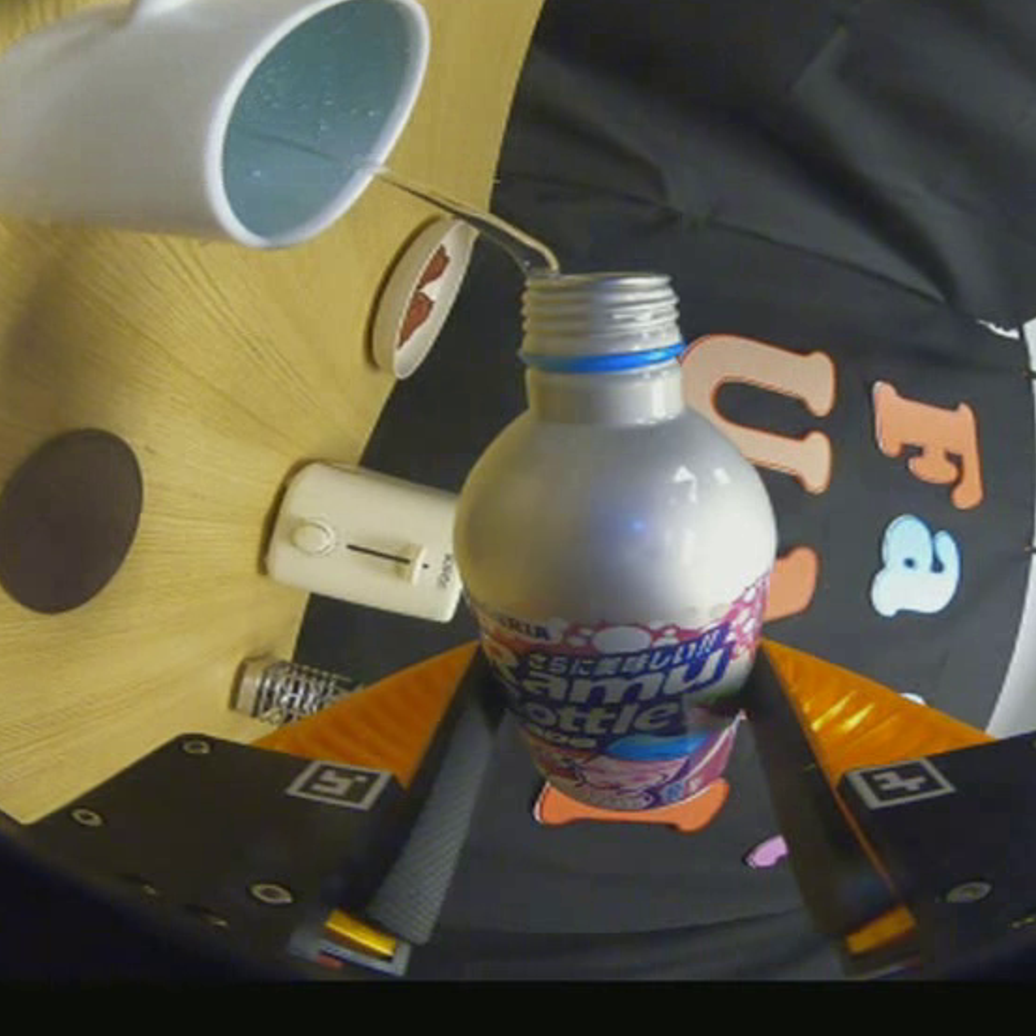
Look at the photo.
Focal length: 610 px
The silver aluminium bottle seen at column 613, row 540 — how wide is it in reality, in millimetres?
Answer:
59 millimetres
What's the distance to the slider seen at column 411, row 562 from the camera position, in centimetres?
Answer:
48.4 centimetres
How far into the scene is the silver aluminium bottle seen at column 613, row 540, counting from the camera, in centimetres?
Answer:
9.9 centimetres
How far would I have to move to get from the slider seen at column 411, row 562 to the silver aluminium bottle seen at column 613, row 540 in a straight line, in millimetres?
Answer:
432 millimetres
